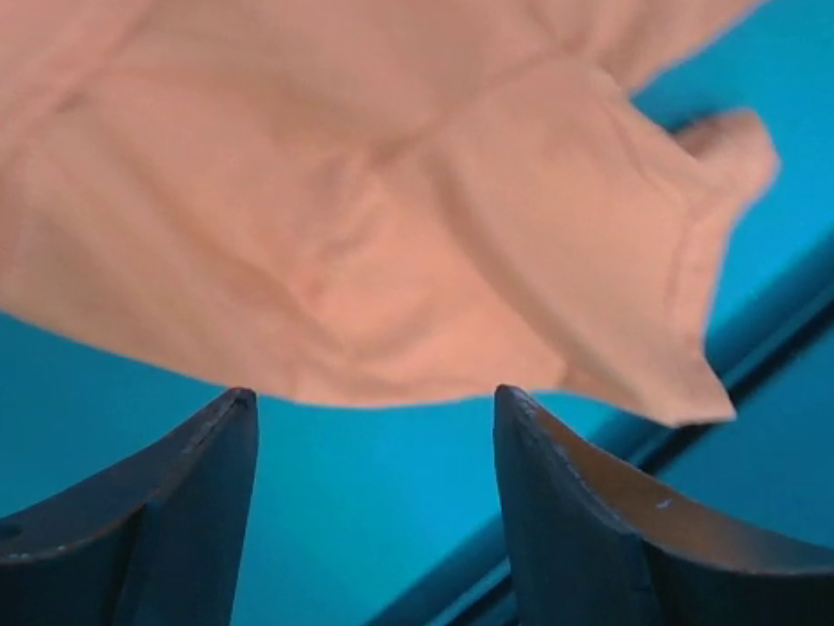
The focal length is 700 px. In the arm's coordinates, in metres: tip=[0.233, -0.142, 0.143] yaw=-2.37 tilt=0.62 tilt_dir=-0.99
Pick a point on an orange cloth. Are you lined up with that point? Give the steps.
Orange cloth: at (301, 144)
Where the gripper would land if it went straight down: (331, 280)
Gap right in the image: about -0.011 m
Gap up in the image: about 0.052 m
Image right, in the arm's axes = (cos(yaw), sin(yaw)) = (cos(-2.37), sin(-2.37)) = (-0.717, -0.697)
Image up, in the arm's axes = (-sin(yaw), cos(yaw)) = (0.697, -0.717)
Move = gap right * image right + gap up * image up = -0.011 * (-0.717, -0.697) + 0.052 * (0.697, -0.717) = (0.044, -0.030) m
Target = tip + move = (0.233, -0.142) + (0.044, -0.030) = (0.277, -0.172) m
Distance to move = sqrt(0.044^2 + (-0.030)^2) = 0.053 m
Lined up (within 0.02 m)? 0.053 >= 0.02, so no
